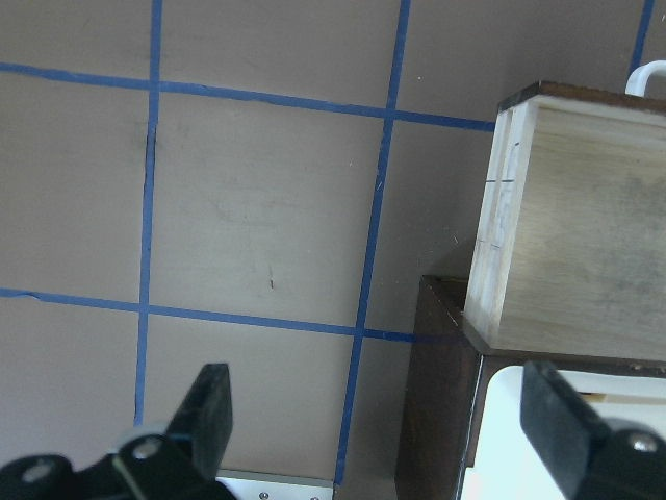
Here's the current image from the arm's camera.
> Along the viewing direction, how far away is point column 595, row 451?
4.0 in
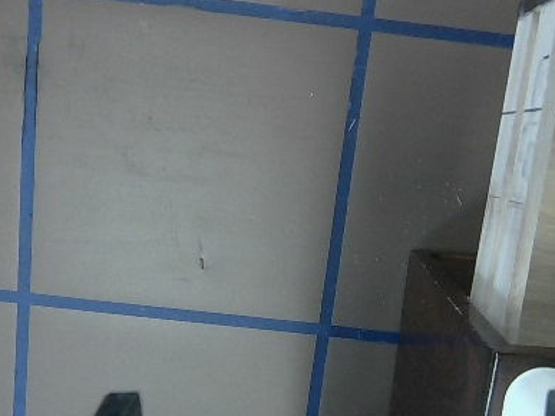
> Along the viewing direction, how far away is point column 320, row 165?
20.0 in
